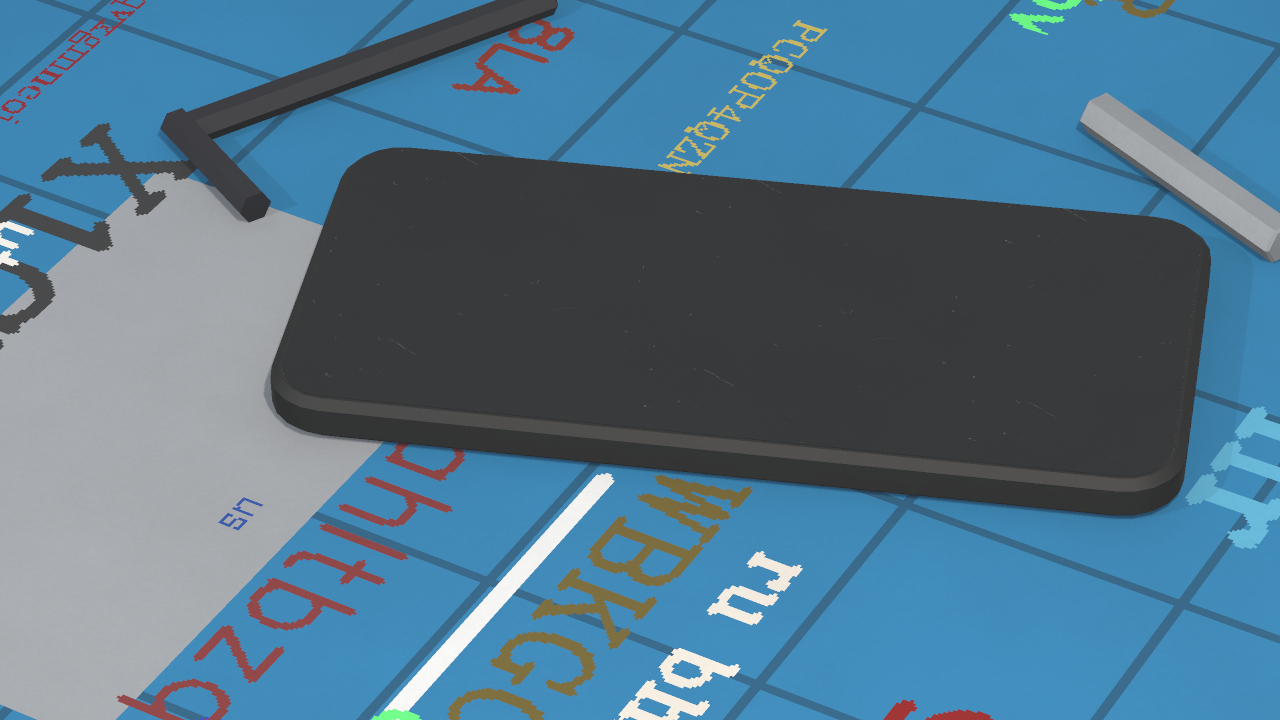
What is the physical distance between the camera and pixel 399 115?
871mm

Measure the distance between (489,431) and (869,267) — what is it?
0.076 meters

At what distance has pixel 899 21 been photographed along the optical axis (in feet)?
2.929

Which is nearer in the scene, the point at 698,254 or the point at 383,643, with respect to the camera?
the point at 383,643

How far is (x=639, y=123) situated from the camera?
34.19 inches

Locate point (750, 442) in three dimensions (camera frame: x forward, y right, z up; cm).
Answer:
(78.5, 1.8, -1.4)

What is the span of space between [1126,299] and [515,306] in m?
0.104

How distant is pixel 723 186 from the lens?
33.05 inches

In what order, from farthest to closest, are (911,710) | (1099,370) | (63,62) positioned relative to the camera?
(63,62)
(1099,370)
(911,710)

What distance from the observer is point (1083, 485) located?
2.550 ft

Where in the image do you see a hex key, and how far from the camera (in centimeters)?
[326, 84], 87.3 centimeters

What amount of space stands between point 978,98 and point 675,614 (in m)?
0.151

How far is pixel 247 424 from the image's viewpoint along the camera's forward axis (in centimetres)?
80.3

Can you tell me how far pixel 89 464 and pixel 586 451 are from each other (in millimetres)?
83

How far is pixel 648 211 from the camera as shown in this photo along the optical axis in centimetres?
83.4

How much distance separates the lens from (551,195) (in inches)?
32.99

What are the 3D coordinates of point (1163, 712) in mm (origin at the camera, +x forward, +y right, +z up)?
(745, 82, -55)

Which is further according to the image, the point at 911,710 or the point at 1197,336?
the point at 1197,336
